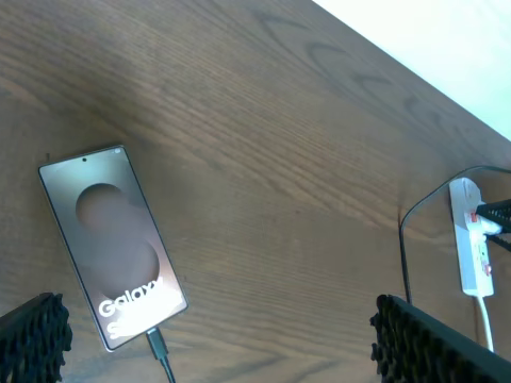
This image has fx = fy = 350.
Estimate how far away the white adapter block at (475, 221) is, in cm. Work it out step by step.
Real size ≈ 20.6 cm
Endpoints: (470, 180), (486, 296)
Size in pixels = √((486 − 470)² + (296 − 180)²) = 117 px
Distance from the camera = focal length × real size / size in pixels = 350 × 20.6 / 117 = 61.6 cm
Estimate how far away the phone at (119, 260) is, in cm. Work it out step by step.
Real size ≈ 15.8 cm
Endpoints: (79, 157), (147, 329)
Size in pixels = √((147 − 79)² + (329 − 157)²) = 185 px
Distance from the camera = focal length × real size / size in pixels = 350 × 15.8 / 185 = 29.9 cm
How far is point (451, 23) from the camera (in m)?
0.58
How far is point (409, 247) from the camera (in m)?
0.53
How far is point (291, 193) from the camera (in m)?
0.43
